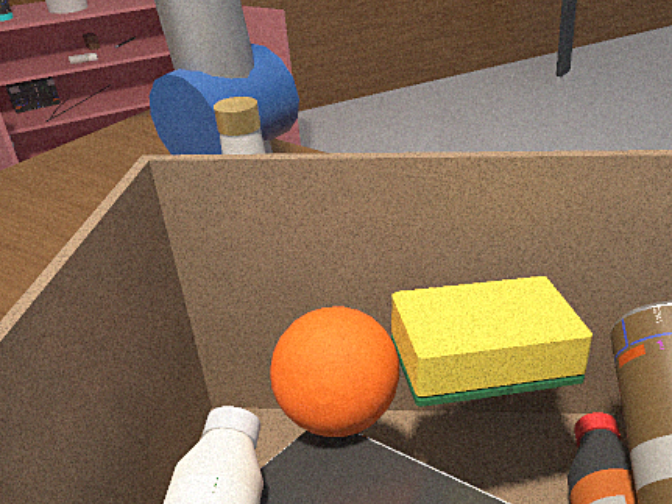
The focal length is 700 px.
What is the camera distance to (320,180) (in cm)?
44.7

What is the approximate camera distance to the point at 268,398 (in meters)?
0.559

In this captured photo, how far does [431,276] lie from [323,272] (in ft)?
0.242

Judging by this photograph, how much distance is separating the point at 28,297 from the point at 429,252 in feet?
0.789

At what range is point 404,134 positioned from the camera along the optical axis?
2741 millimetres

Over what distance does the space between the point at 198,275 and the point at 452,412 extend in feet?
0.718

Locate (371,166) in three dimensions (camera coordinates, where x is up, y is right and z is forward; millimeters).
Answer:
(53, 22, 437)

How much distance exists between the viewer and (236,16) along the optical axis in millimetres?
577

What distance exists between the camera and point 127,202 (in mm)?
426

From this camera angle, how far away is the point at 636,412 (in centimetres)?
38.4

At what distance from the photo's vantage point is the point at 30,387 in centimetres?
33.2

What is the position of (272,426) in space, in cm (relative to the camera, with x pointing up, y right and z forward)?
(-13.4, -4.9, 54.9)

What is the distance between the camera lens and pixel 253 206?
465 mm
